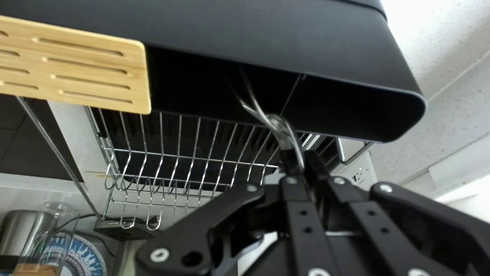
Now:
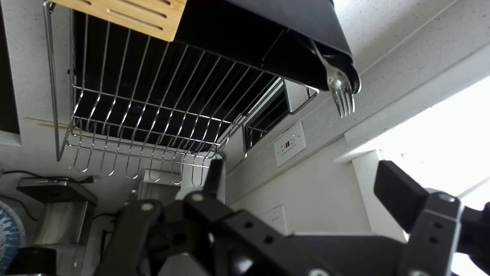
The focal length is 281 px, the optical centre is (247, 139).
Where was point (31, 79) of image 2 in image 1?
[80, 139]
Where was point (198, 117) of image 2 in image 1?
[237, 164]
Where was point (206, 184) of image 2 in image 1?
on the gripper
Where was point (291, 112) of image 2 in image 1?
[343, 161]
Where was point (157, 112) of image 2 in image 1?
[192, 163]
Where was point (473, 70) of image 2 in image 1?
out of view
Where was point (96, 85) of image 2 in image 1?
[125, 144]
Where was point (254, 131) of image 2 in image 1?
hidden
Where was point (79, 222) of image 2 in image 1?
hidden
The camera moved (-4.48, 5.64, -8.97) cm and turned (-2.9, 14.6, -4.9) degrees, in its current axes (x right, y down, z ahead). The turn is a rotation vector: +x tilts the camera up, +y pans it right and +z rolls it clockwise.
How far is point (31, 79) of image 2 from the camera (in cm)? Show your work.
Same point in image 1: (80, 139)
Lens distortion: small
With the camera's turn undone = (80, 139) rotated by (2.9, -14.6, 4.9) degrees = (-36, 102)
Disparity in x = -36 - 31 = -67 px
Pixels from centre = -36 - 247 = -283 px
Depth = (focal length × move right - pixels from centre × move ahead) / disparity = (281 × (-4.48) - (-283) × (-8.97)) / (-67) = (-1258.88 - 2538.51) / (-67) = -3797.39 / (-67) = 56.7 cm
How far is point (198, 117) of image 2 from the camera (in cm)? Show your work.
Same point in image 1: (237, 164)
Lens distortion: small
With the camera's turn undone = (237, 164) rotated by (2.9, -14.6, 4.9) degrees = (162, 146)
Disparity in x = 162 - 198 = -36 px
Pixels from centre = 162 - 247 = -85 px
Depth = (focal length × move right - pixels from centre × move ahead) / disparity = (281 × (-4.48) - (-85) × (-8.97)) / (-36) = (-1258.88 - 762.45) / (-36) = -2021.33 / (-36) = 56.1 cm
